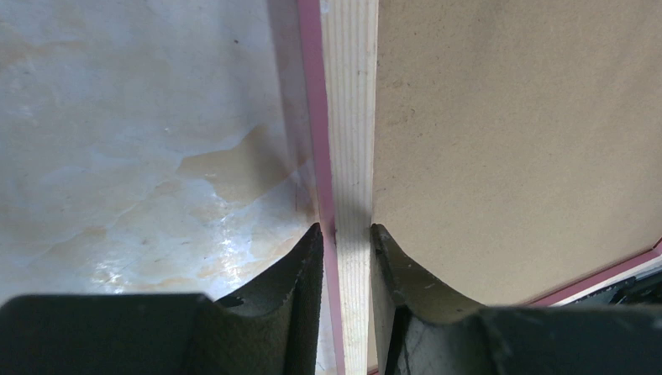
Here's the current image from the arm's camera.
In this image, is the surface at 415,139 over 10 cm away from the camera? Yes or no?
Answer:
Yes.
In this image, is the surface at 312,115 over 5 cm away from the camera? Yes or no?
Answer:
Yes.
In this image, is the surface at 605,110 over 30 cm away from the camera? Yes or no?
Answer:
No.
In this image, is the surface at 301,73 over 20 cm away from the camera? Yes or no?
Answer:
No.
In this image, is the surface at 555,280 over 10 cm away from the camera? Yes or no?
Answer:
Yes.
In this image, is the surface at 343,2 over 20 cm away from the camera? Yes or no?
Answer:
No.
